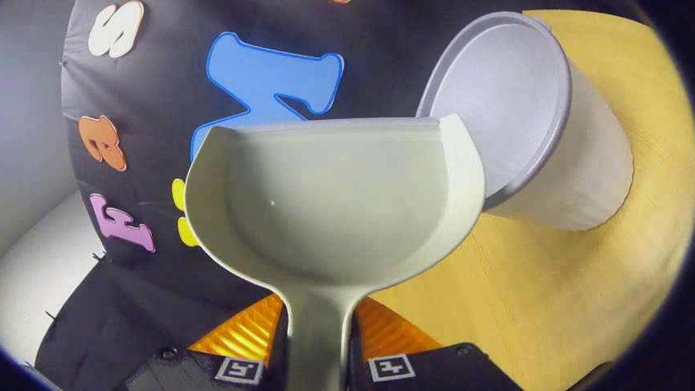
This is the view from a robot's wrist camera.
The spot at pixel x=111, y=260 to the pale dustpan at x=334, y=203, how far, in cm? I'd say 137.6cm.
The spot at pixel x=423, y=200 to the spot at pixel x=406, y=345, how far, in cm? I'd say 10.4cm.
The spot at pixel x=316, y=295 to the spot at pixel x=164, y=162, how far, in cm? I'd say 72.1cm.
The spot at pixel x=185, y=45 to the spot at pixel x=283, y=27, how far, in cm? I'd say 24.3cm.
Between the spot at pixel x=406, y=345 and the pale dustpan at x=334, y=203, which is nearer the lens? Pretty sure it's the spot at pixel x=406, y=345.
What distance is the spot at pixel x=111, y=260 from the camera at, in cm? Maybe 83.7cm.
